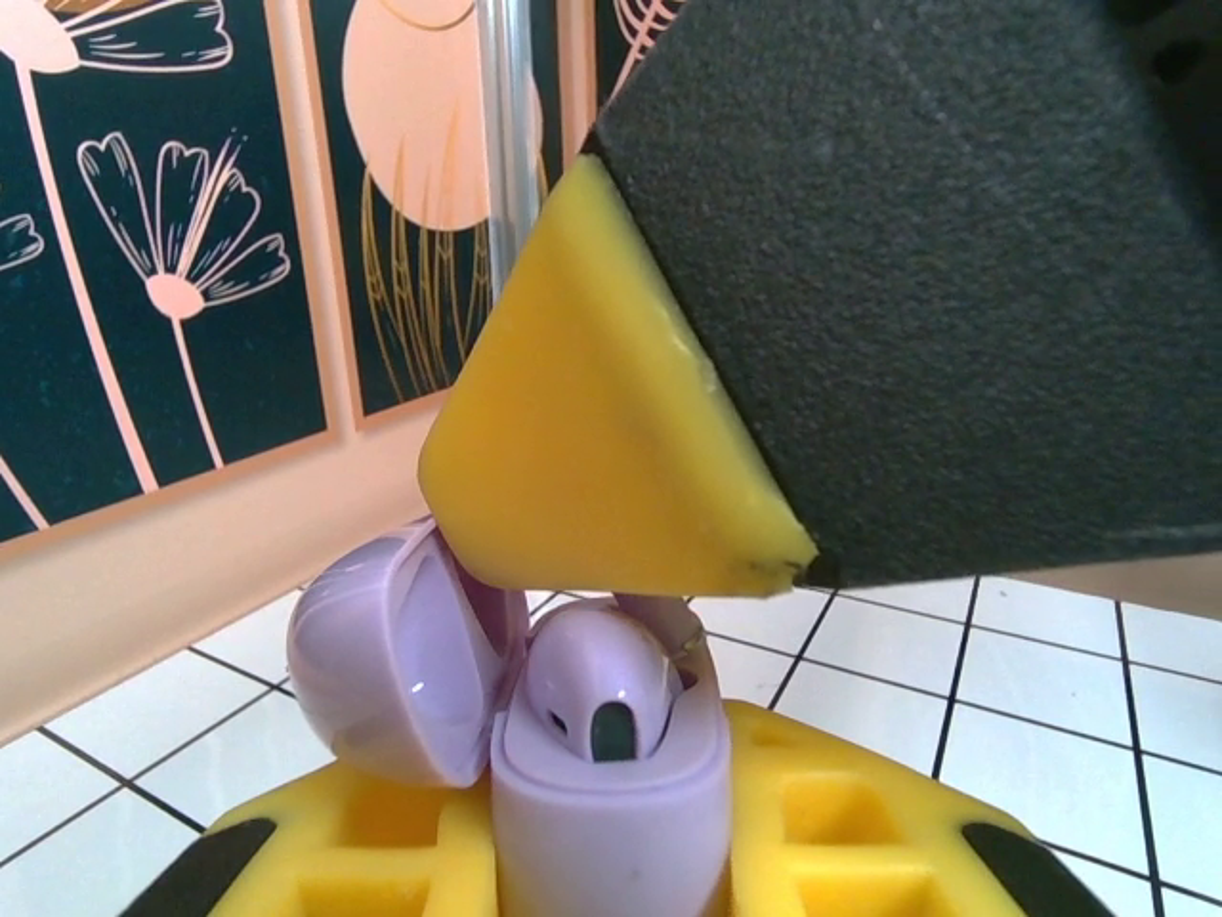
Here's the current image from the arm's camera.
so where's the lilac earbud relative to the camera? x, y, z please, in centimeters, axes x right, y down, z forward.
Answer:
(0.0, 1.9, 6.4)
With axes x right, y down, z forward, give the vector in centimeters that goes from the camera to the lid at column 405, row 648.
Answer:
(-1.7, 1.6, 6.3)
